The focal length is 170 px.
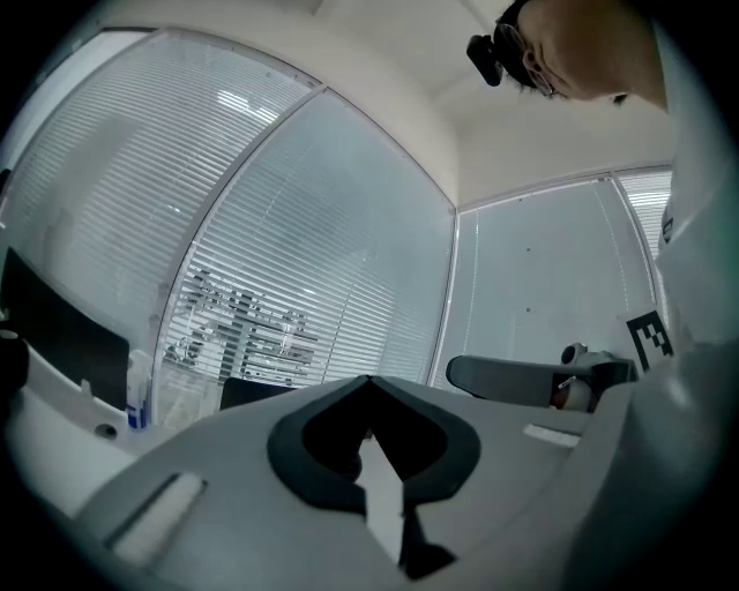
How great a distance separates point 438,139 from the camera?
44.23 inches

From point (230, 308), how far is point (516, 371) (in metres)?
0.586

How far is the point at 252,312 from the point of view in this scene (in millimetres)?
451

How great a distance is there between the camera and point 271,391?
43.7 cm

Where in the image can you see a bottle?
(139, 391)

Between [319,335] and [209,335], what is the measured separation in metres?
0.336

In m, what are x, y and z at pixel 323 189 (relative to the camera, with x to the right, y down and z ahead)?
(-0.172, -0.390, 0.585)

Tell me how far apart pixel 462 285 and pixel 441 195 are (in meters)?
0.647

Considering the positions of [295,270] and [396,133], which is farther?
[396,133]

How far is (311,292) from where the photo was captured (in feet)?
1.841

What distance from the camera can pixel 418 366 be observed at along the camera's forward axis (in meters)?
0.885

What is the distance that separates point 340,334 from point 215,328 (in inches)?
15.73

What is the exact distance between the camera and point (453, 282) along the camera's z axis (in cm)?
105.8

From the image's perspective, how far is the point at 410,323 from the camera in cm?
84.5

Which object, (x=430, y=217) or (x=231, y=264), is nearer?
(x=231, y=264)

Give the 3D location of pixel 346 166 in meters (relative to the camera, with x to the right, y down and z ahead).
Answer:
(-0.097, -0.540, 0.641)

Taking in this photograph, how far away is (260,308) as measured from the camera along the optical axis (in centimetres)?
46.5

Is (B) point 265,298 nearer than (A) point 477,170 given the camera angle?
Yes
